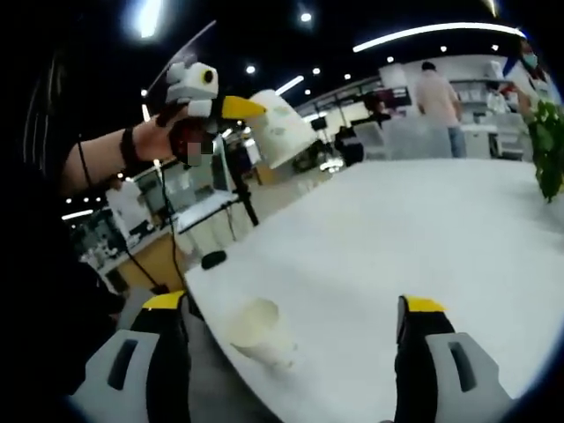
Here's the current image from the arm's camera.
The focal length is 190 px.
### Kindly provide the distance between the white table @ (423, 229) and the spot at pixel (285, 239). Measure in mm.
391 mm

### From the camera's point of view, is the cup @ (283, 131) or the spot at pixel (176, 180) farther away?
The spot at pixel (176, 180)

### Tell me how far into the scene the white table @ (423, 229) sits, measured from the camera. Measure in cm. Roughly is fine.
36 cm

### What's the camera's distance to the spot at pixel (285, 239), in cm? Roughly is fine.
57 cm

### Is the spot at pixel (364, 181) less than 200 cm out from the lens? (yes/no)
Yes

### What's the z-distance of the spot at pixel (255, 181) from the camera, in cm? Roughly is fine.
573 cm

